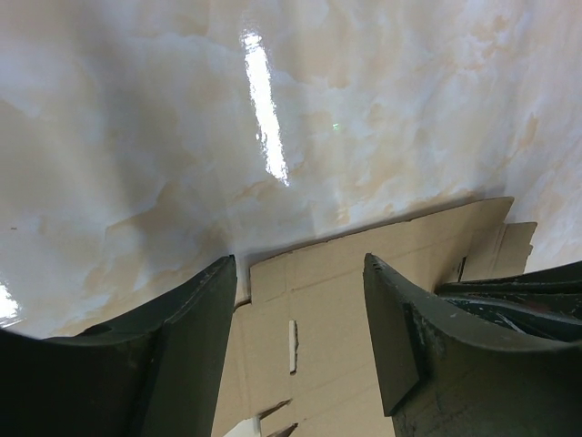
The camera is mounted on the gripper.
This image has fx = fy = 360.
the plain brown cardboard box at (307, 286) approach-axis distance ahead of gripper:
8 mm
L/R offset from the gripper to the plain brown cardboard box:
right: 5 mm
